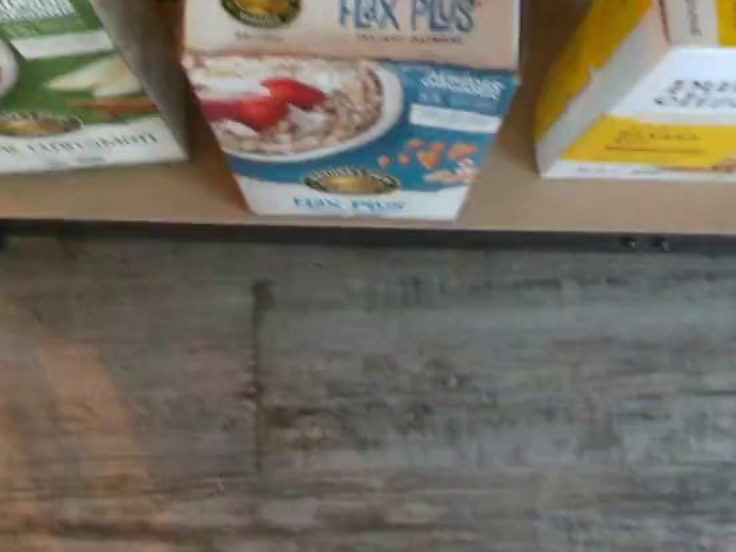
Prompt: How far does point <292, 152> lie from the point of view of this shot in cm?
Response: 37.8

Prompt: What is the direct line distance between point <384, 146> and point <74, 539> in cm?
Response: 36.0

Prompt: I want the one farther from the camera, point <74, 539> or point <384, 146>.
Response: point <74, 539>

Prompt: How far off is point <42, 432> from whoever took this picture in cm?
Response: 55.6

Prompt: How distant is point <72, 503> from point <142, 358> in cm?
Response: 10.7

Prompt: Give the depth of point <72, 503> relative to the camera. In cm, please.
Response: 55.0

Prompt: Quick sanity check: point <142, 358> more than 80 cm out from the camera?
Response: no

